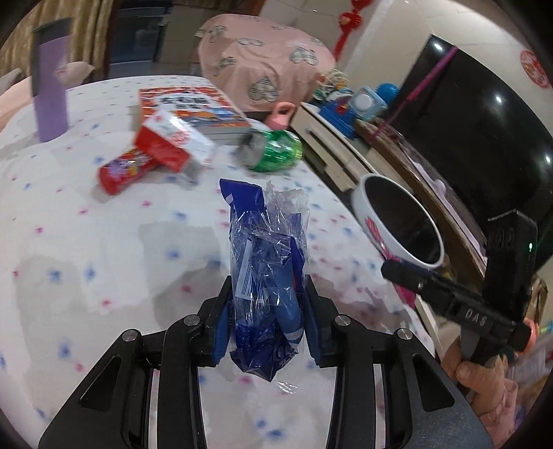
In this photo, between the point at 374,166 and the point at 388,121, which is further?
the point at 374,166

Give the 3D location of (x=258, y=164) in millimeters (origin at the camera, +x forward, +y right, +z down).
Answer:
(265, -10, -80)

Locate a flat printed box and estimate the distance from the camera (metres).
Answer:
(193, 107), 0.291 metres

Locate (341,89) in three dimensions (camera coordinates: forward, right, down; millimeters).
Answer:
(1163, 516, -928)

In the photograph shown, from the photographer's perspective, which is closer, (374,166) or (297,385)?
(297,385)

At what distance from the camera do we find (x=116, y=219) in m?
0.17

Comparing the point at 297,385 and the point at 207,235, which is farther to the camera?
the point at 207,235

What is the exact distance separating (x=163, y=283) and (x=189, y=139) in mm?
153

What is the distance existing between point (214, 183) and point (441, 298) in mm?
249

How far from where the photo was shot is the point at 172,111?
0.857ft

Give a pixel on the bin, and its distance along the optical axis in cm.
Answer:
[359,203], 29.2 cm

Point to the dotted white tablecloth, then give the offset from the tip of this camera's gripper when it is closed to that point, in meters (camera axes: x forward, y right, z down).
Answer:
(103,241), offset (0.017, -0.142, -0.021)

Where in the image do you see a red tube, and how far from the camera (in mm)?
[128,169], 179 mm

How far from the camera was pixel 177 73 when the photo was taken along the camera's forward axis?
1971 millimetres

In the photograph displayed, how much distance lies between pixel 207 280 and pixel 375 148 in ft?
3.47

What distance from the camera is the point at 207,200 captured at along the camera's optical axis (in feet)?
0.72

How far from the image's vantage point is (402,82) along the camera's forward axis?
94.9 cm

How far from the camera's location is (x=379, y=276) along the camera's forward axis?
0.774 feet

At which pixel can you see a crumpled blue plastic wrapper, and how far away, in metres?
(266, 241), 0.098 metres

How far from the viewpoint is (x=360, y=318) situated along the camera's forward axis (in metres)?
0.19

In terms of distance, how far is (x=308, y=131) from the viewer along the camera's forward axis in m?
1.28

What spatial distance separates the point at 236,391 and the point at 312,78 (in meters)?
1.61

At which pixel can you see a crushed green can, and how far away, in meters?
(273,152), 0.268 meters
